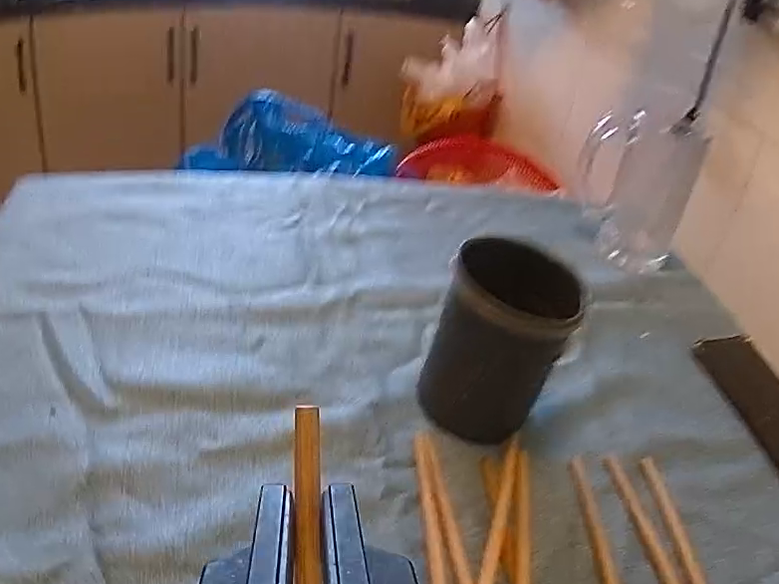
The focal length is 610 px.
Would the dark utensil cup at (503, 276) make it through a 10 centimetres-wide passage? yes
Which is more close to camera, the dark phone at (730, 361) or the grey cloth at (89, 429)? grey cloth
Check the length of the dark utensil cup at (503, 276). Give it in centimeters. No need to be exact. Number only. 12
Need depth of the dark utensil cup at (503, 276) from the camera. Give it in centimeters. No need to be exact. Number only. 36
